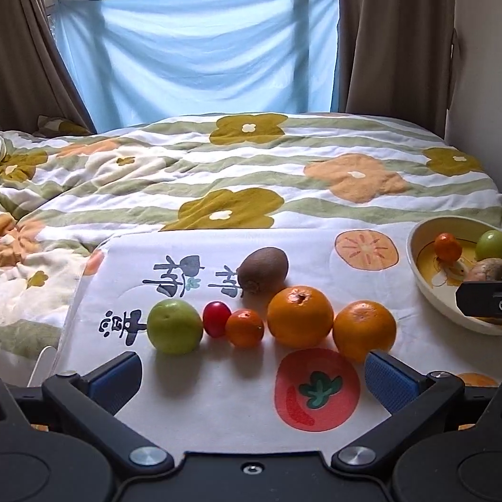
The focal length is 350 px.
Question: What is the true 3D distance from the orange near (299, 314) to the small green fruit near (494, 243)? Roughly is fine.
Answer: 265 millimetres.

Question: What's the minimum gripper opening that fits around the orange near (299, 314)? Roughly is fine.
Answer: 59 millimetres.

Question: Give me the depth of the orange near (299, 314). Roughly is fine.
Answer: 302 millimetres.

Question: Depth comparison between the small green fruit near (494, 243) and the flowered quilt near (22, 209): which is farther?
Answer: The flowered quilt.

